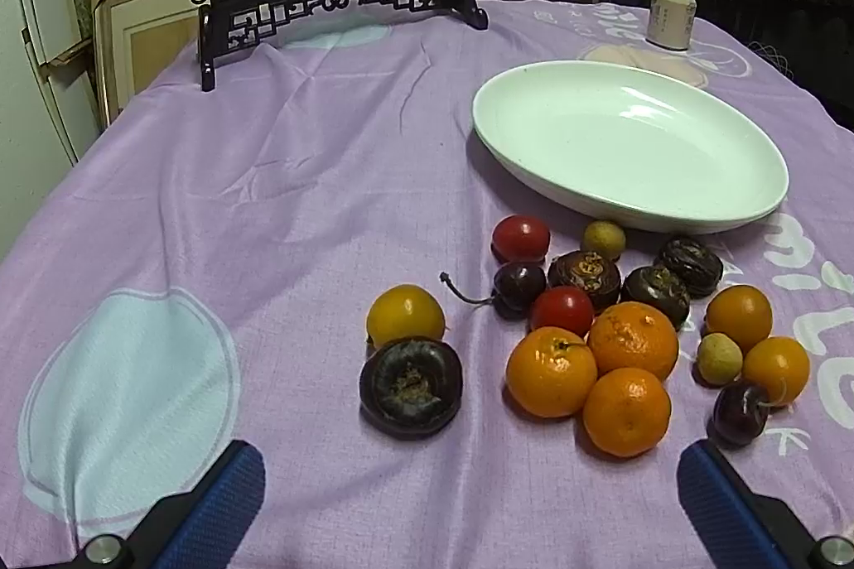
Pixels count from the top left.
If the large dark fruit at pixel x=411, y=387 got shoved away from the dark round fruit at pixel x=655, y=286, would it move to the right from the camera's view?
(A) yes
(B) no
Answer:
(B) no
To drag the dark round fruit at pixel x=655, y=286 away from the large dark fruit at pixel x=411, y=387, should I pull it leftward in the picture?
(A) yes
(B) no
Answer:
(B) no
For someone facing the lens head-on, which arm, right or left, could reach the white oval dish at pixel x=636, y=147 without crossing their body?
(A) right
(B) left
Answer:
(B) left
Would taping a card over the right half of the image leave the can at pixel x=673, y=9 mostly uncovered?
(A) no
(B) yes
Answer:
(A) no
